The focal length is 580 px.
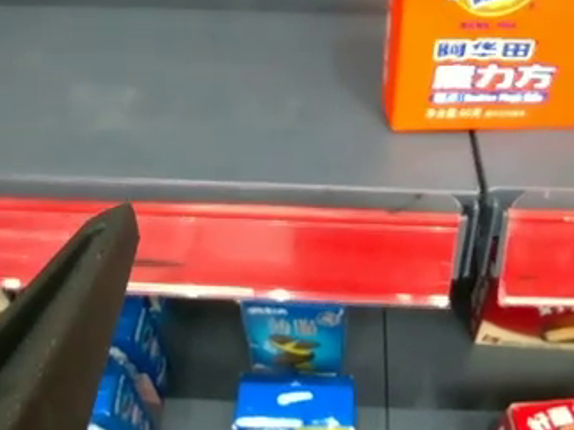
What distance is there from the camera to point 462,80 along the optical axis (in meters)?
0.241

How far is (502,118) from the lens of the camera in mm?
253

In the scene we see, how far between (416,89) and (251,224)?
90 mm

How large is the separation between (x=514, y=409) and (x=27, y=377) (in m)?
0.486

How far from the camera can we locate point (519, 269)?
0.772 feet

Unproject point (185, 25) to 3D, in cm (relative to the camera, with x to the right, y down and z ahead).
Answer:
(-5.5, -10.5, 33.1)

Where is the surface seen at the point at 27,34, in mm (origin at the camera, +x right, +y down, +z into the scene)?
(-141, -98, 331)

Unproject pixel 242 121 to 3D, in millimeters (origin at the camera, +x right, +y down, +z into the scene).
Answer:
(-20, -43, 271)

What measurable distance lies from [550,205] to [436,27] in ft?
0.274

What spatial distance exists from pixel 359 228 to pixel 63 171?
0.127 meters

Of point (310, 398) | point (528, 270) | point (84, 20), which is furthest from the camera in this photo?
point (310, 398)

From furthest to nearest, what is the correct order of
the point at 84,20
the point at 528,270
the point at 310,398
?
the point at 310,398
the point at 84,20
the point at 528,270

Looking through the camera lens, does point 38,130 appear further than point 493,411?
No

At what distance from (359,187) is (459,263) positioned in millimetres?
53

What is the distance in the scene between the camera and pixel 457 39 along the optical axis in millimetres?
228

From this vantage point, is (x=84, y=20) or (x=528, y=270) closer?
(x=528, y=270)

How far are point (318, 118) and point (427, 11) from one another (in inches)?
2.78

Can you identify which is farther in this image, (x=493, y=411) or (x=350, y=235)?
(x=493, y=411)

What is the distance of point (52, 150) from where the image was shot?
0.865 feet

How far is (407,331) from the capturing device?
2.163 feet

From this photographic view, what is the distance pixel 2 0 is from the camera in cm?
35.5

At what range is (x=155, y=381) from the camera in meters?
0.597

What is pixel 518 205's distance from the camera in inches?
8.85
